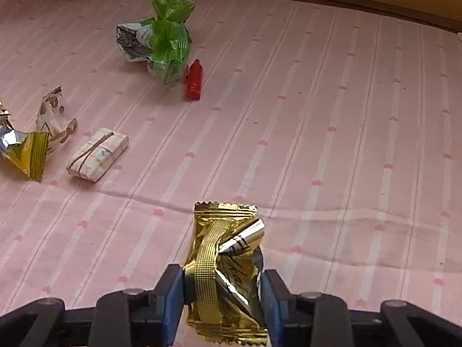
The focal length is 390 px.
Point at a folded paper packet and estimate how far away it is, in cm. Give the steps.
Location: (98, 159)
Edges: (76, 177), (117, 131)
Apparent size = sqrt((117 - 76)^2 + (177 - 131)^2) = 62 px
True size ≈ 4.4 cm
Distance from the camera = focal length * true size / apparent size = 390 * 4.4 / 62 = 27.7 cm
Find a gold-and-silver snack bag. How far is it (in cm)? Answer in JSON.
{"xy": [14, 141], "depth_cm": 26.9}
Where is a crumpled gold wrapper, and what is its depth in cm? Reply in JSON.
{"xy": [226, 272], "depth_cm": 14.3}
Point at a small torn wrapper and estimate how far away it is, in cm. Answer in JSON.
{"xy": [53, 112], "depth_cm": 28.5}
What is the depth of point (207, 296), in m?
0.138
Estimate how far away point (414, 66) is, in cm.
31.0
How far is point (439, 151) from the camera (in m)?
0.252
